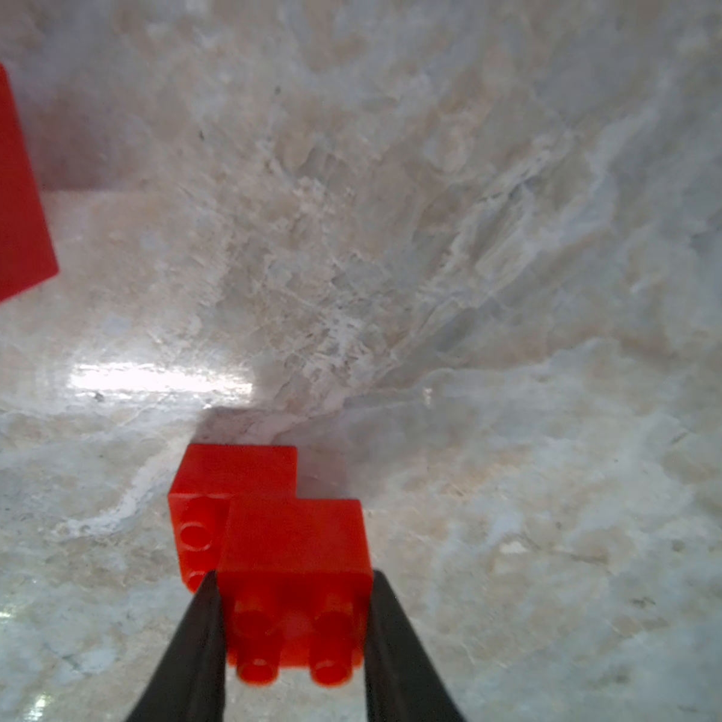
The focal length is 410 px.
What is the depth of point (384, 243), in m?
0.092
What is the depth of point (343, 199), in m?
0.088
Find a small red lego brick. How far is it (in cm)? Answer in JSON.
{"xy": [296, 575], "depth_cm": 8.1}
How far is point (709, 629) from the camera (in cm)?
14.0
